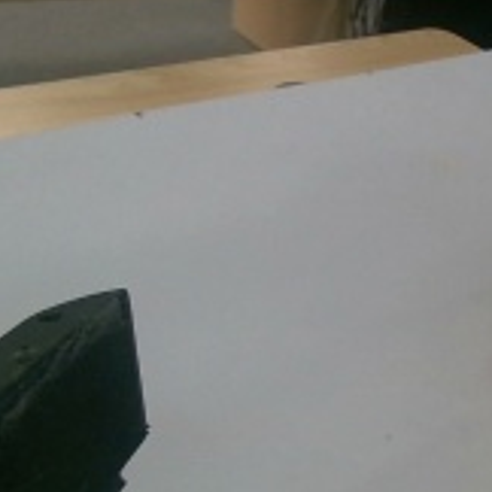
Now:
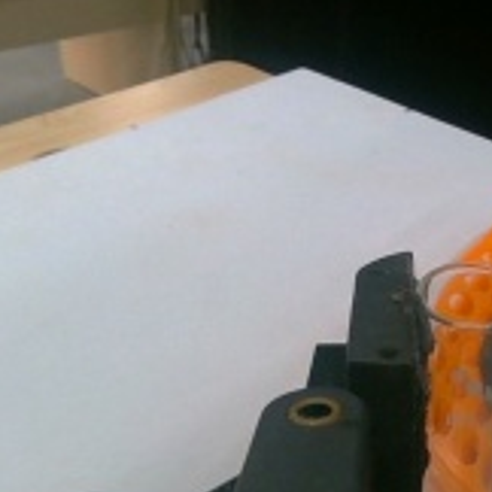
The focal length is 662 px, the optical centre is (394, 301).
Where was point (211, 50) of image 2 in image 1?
[380, 22]
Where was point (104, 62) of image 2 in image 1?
[272, 19]
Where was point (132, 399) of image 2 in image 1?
[390, 304]
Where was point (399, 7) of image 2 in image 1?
out of view
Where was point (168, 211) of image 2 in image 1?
[406, 151]
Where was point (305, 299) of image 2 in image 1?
out of view
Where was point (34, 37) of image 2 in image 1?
out of view
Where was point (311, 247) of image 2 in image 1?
out of view
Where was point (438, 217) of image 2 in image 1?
out of view
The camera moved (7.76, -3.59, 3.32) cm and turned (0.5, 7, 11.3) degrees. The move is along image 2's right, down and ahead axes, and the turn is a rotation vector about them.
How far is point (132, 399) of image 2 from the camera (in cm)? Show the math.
Same point in image 1: (390, 304)
Lens distortion: small
Without the rotation = (390, 304) rotated by (-0.5, -7, -11.3) degrees = (310, 319)
Disparity in x = 310 - 132 = 178 px
Pixels from centre = 310 - 394 = -84 px
Depth = (focal length * move right - pixels from centre * move ahead) / disparity = (662 * 7.76 - (-84) * 3.32) / 178 = (5137.12 - (-278.88)) / 178 = 5416 / 178 = 30.4 cm
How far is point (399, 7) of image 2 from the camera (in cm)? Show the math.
Same point in image 1: out of view, so can't triangulate
Estimated depth: about 129.2 cm
